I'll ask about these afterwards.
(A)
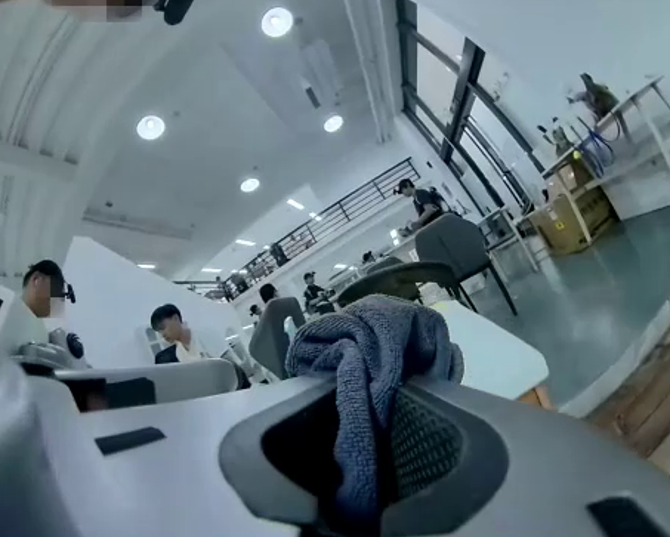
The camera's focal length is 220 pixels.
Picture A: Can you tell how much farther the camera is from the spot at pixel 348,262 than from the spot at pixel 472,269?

About 15.7 feet

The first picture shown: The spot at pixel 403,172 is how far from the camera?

About 18.4 feet

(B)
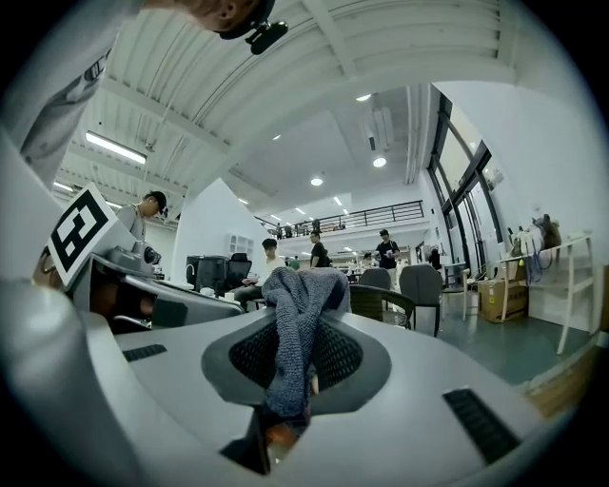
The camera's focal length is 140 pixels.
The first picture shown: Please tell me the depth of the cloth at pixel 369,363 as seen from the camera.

About 0.3 feet

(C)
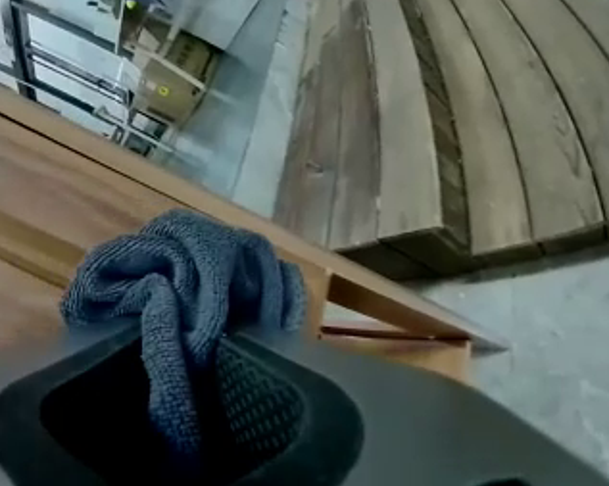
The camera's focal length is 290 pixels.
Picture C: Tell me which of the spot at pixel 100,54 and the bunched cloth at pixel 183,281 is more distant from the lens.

The spot at pixel 100,54

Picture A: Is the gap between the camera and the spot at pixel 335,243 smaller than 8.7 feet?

No

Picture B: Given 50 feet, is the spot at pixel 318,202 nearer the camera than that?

Yes

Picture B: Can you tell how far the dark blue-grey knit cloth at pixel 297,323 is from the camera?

About 0.3 feet

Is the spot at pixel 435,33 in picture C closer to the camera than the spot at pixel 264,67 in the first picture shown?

Yes

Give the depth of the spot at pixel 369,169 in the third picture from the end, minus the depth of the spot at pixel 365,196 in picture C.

18.2 feet

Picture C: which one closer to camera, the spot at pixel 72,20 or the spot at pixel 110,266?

The spot at pixel 110,266

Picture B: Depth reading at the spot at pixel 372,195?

About 19.3 feet

